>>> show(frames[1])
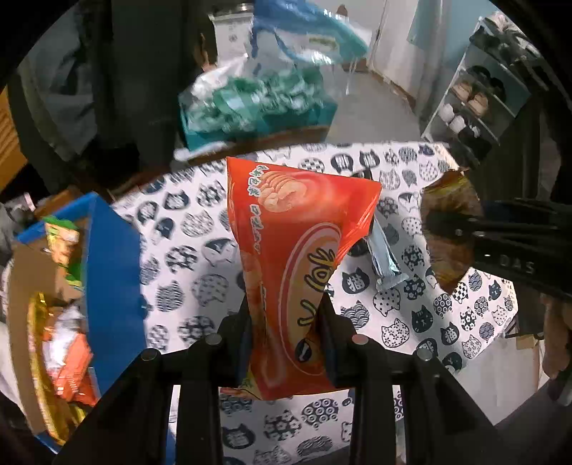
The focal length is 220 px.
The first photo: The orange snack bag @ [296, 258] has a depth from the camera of 95 mm.
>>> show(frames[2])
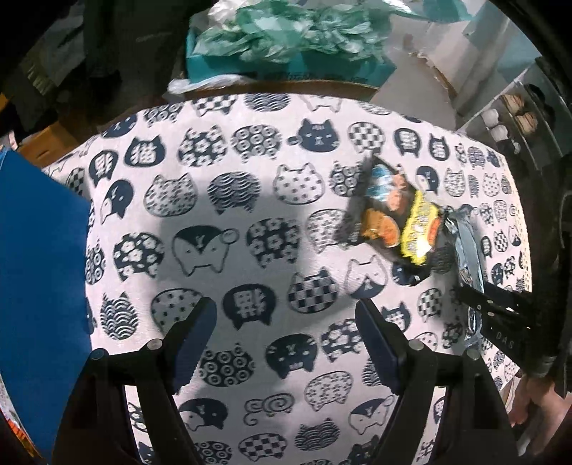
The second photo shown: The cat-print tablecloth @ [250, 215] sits 165 mm from the camera.
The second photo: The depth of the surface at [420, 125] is 193 mm.
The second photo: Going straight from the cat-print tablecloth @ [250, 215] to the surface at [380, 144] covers 146 mm.
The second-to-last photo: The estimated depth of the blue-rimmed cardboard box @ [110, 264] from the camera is 173 mm.
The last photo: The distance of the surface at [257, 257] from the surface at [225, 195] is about 54 mm.
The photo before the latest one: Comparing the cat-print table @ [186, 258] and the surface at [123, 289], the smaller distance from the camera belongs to the surface at [123, 289].
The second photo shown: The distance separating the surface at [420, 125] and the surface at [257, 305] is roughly 256 mm.
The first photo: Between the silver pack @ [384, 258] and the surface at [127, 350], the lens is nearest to the surface at [127, 350].
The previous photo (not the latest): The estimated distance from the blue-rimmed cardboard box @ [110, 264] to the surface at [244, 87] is 382 mm.
